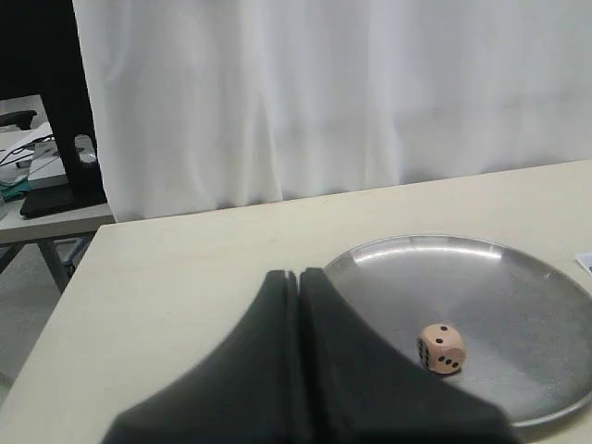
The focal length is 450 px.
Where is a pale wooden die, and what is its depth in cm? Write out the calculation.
Pixel: (441, 348)
Edge pixels: (418, 349), (465, 349)
Size in pixels = 465 − 418 = 47 px
Real size ≈ 3.6 cm
Depth = focal length × real size ÷ size in pixels = 450 × 3.6 ÷ 47 = 34.5 cm
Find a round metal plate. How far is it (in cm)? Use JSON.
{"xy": [519, 295], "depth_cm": 44.8}
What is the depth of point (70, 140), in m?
0.83
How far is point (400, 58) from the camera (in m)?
0.64
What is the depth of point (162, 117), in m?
0.62
